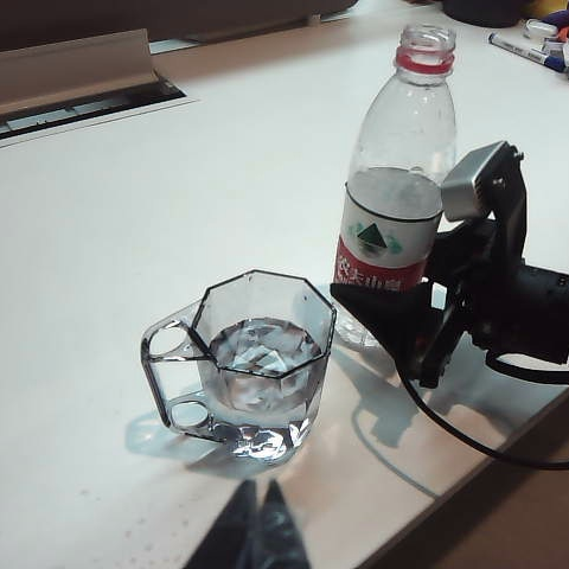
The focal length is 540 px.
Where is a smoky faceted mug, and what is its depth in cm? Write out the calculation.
Position in the image: (219, 370)
Endpoints: (141, 340), (322, 377)
Span in pixels = sqrt((322 - 141)^2 + (377 - 340)^2) = 185 px
Real span ≈ 9.9 cm
Distance = focal length * real span / span in pixels = 540 * 9.9 / 185 = 28.9 cm
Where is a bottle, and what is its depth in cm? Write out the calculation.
Position in the image: (403, 157)
Endpoints: (370, 286), (437, 28)
Span in pixels = sqrt((437 - 370)^2 + (286 - 28)^2) = 267 px
Real span ≈ 15.8 cm
Distance = focal length * real span / span in pixels = 540 * 15.8 / 267 = 32.0 cm
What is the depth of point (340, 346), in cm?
41.7
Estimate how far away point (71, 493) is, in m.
0.319
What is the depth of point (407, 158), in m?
0.312
